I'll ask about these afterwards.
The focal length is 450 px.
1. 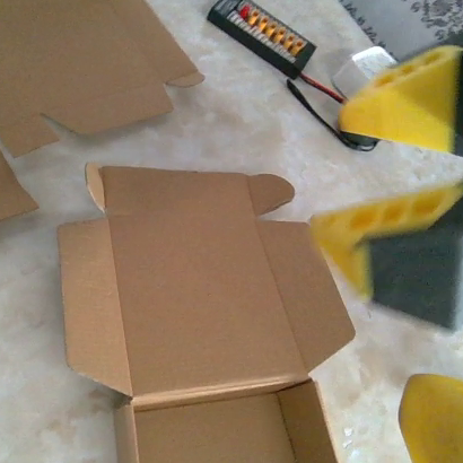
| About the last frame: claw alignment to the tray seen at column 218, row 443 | Right 3.1 cm, then down 23.1 cm |
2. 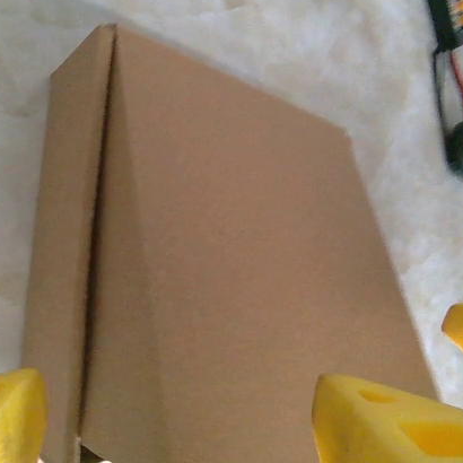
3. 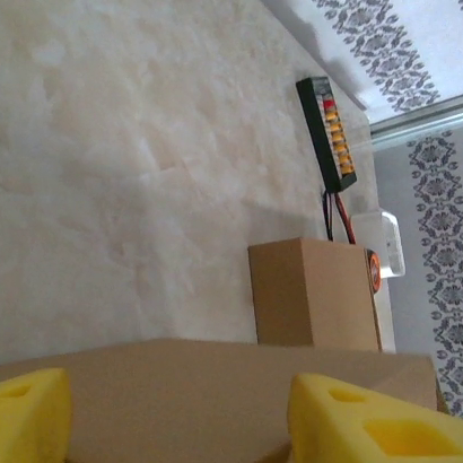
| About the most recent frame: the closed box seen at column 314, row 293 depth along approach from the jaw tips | 23.0 cm |
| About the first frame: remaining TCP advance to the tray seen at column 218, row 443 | 17.2 cm |
